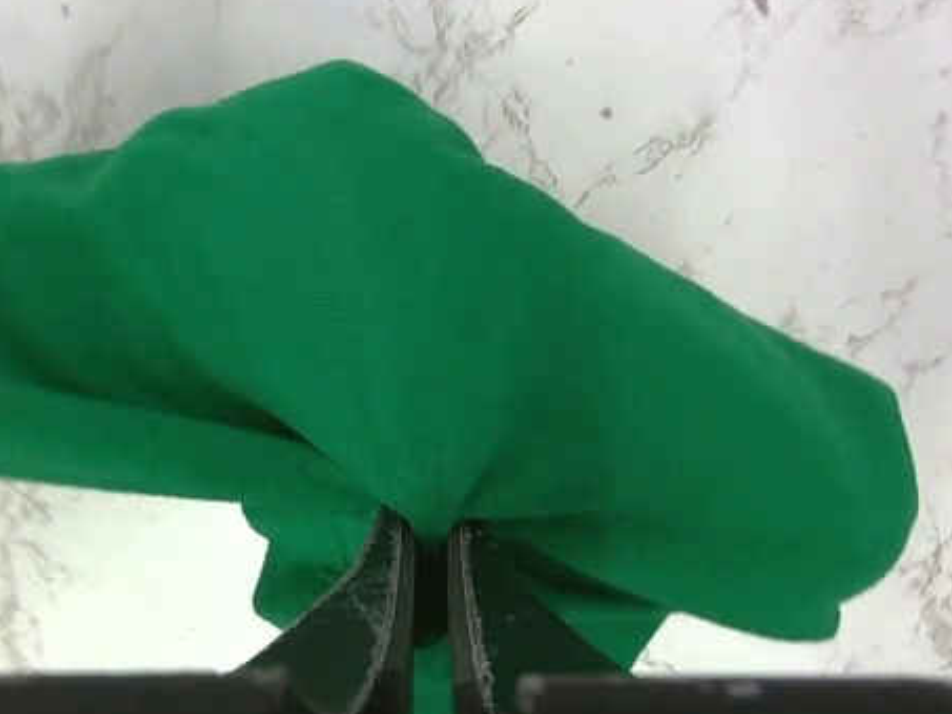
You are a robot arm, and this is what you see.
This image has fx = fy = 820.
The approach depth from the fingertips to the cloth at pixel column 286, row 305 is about 3 cm.
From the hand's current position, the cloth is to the left.
